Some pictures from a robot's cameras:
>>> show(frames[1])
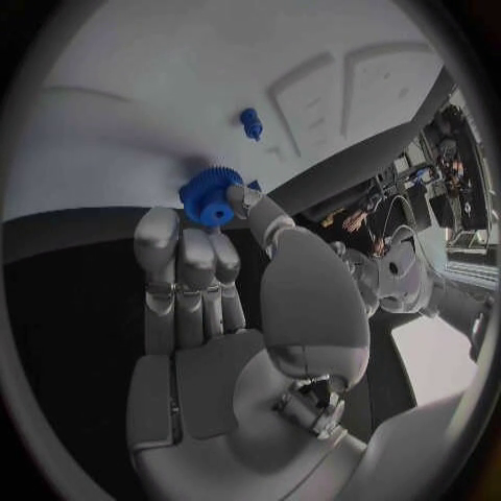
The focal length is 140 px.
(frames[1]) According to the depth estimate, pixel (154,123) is 6.5 cm from the camera.
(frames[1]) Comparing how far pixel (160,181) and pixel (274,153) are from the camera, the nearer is pixel (160,181).
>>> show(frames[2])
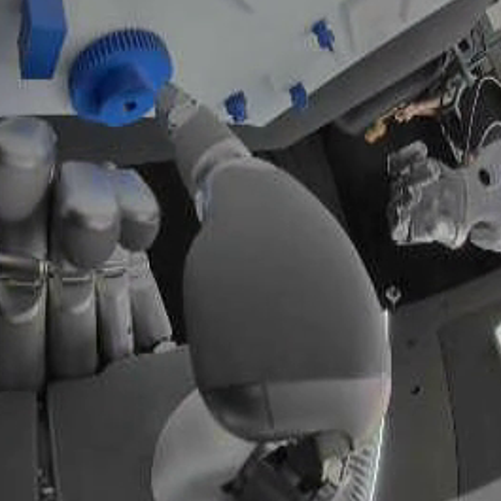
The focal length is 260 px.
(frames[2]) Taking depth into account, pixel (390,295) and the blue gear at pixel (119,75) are 344.8 cm apart.
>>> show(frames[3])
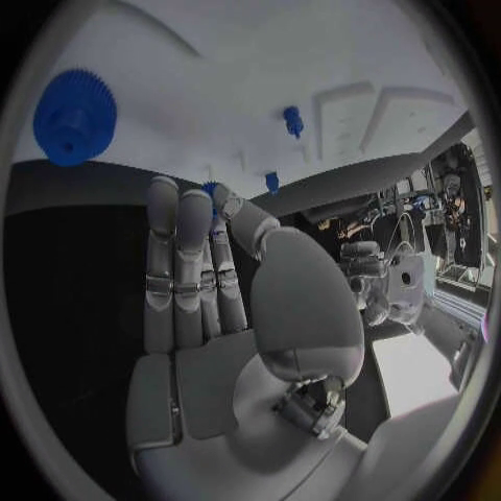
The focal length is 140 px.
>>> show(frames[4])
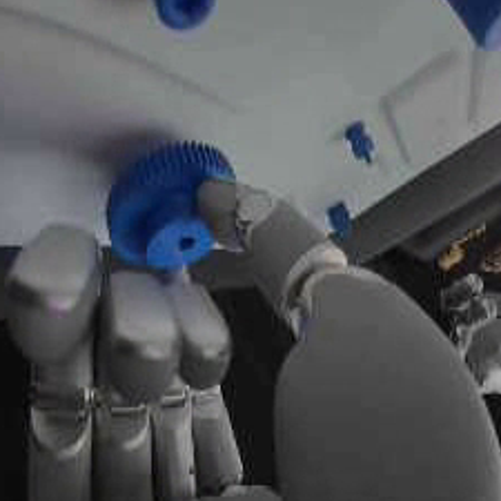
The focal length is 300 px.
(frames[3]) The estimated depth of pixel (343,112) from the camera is 8.1 cm.
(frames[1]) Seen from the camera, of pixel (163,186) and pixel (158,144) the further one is pixel (163,186).
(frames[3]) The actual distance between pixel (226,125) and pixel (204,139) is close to 2.2 cm.
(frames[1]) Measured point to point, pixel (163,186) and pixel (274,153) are 12.9 cm apart.
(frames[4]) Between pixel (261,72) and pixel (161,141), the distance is 4.9 cm.
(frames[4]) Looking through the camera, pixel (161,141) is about 12.7 cm away.
